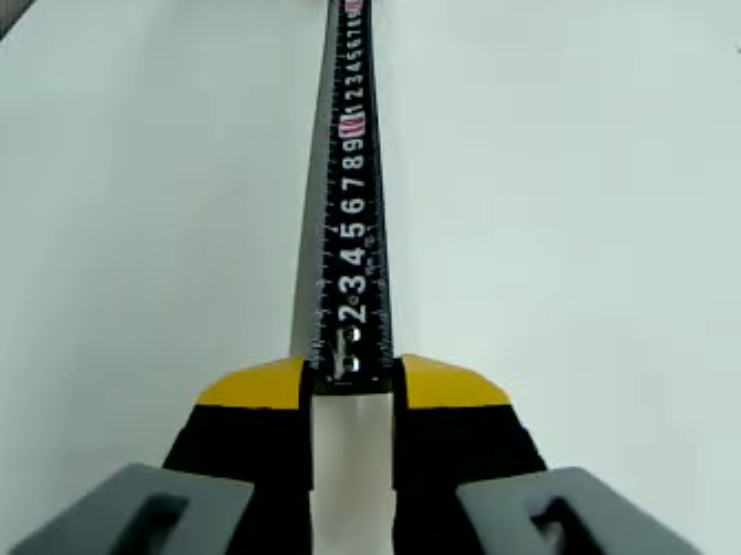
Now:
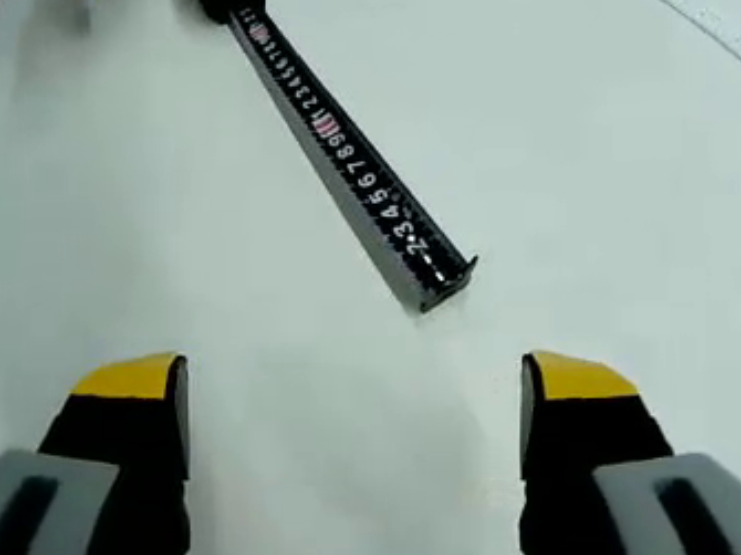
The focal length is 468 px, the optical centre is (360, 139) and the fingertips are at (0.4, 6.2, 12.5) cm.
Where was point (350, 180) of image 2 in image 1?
[334, 196]
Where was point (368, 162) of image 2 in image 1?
[367, 186]
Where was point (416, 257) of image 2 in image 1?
[341, 326]
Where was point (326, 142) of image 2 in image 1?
[340, 143]
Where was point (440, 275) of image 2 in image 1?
[356, 363]
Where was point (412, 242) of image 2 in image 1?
[351, 304]
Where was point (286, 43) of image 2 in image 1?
[369, 25]
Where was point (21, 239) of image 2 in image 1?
[29, 114]
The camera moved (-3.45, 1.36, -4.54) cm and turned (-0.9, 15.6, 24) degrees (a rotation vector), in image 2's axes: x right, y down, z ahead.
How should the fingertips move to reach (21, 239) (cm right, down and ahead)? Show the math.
In image 1: (29, 114)
Lens distortion: significant, but it mostly cancels in the depth
Corrected for the turn = (29, 114) rotated by (0.9, -15.6, -24) degrees = (-186, 306)
Parallax in x = -186 - 21 = -207 px
Pixels from centre = -186 - 360 = -546 px
Depth = (focal length * move right - pixels from centre * move ahead) / parallax = (468 * (-3.45) - (-546) * (-4.54)) / (-207) = (-1614.6 - 2478.84) / (-207) = -4093.44 / (-207) = 19.8 cm
Right of the camera: about -18.1 cm
Down from the camera: about 5.4 cm
Offset = (right, down, depth) - fingertips = (-18.1, 5.4, 19.8) - (0.4, 6.2, 12.5) = (-18.5, -0.8, 7.3) cm
Is that point where the fingertips would close? no
